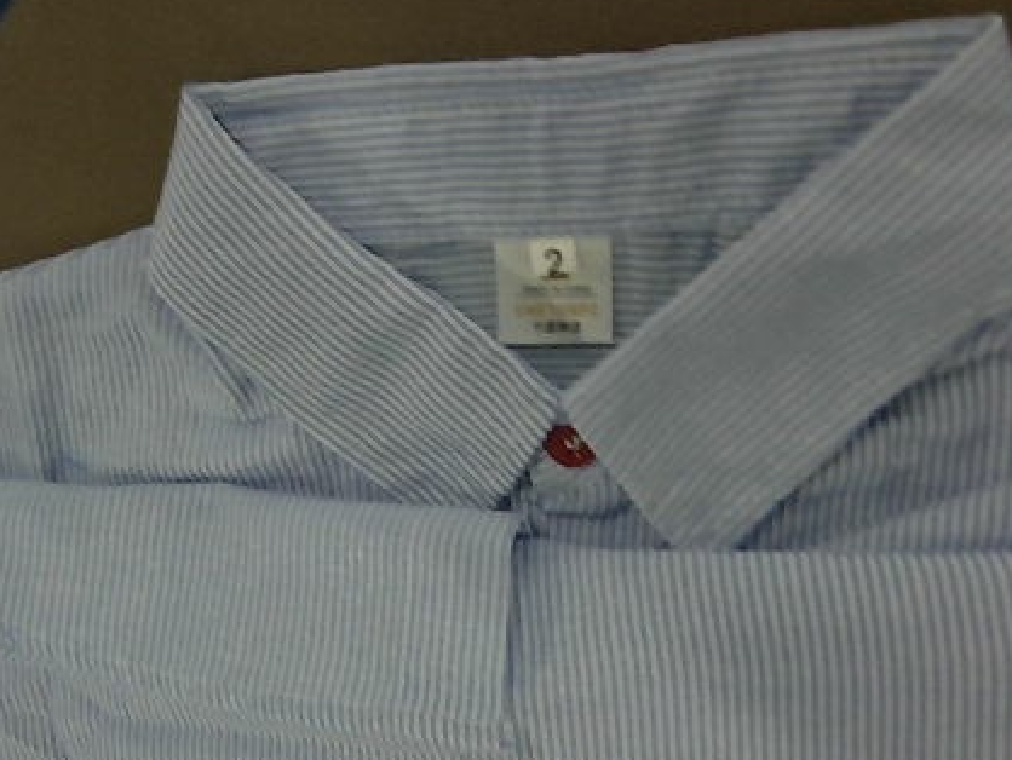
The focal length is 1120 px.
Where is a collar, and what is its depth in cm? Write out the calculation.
Pixel: (880, 151)
Opposite edges: (588, 54), (626, 493)
Apparent size = √((626 - 588)² + (493 - 54)²) = 441 px
True size ≈ 9.5 cm
Depth = focal length · true size / apparent size = 1120 · 9.5 / 441 = 24.1 cm
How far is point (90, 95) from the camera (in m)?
0.264
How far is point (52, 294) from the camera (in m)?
0.276
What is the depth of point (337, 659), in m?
0.291
